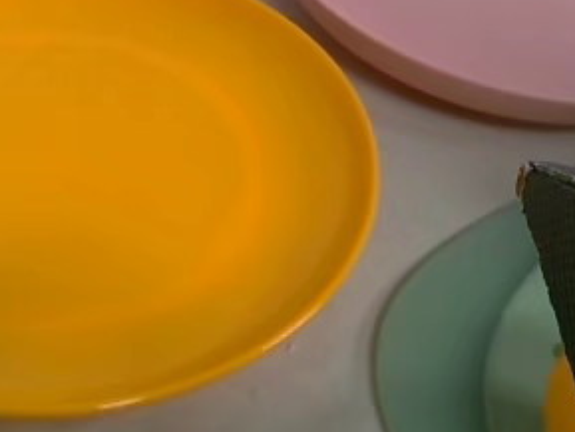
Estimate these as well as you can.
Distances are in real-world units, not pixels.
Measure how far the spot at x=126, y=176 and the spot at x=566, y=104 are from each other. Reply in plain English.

I'd say 15.2 centimeters.

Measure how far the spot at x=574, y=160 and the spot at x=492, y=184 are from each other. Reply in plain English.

I'd say 3.7 centimeters.

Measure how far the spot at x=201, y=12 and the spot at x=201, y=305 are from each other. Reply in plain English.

I'd say 12.7 centimeters.

